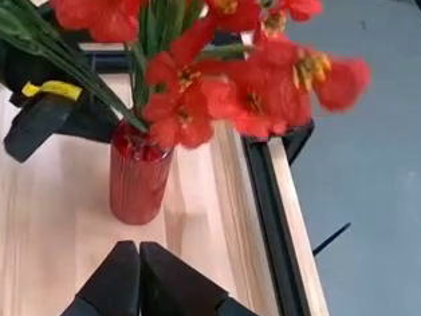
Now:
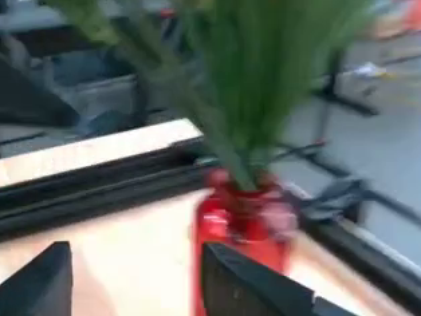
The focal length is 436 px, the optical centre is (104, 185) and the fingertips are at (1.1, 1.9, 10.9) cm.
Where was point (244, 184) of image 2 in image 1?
[138, 127]
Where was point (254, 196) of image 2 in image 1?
[144, 136]
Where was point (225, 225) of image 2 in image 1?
[128, 148]
